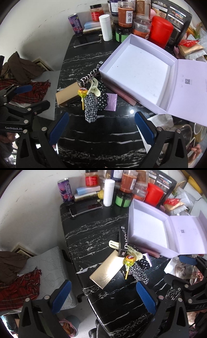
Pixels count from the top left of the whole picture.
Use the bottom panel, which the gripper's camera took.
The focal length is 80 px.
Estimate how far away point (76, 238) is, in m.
0.26
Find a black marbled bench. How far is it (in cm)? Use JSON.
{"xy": [93, 232], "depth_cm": 26.8}
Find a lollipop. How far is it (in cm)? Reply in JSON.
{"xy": [130, 260], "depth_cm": 18.1}
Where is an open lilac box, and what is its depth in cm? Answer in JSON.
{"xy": [147, 226], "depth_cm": 28.9}
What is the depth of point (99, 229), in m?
0.27
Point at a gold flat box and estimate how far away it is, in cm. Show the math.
Location: (106, 270)
Edges: (95, 283), (120, 257)
Span in pixels = √((120 - 95)² + (283 - 257)²) = 36 px
Physical span ≈ 9.0 cm
Distance from the camera = focal length × physical span / span in pixels = 80 × 9.0 / 36 = 20.0 cm
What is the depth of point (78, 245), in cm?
25.1
